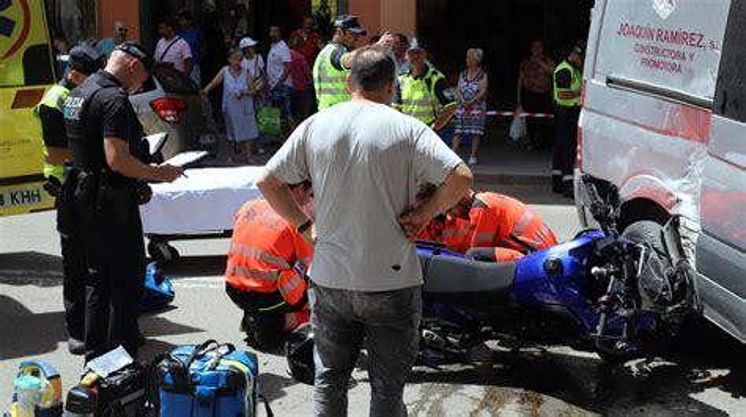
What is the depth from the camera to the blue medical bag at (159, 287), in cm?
729.7
